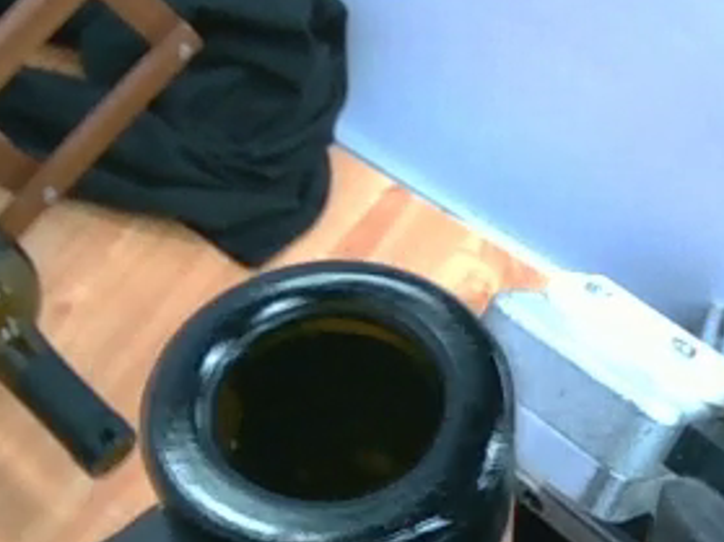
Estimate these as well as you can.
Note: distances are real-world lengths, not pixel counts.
> what is distance between pixel (665, 159) and pixel (460, 460)
That's roughly 79.1 centimeters.
> Pixel (670, 470) and pixel (665, 159): how much farther off is the second one?
Depth difference is 65.5 centimeters.
> Depth estimate for pixel (613, 167), please.
It's about 86.6 centimeters away.
> Estimate depth: pixel (182, 123).
Its depth is about 75.4 centimeters.
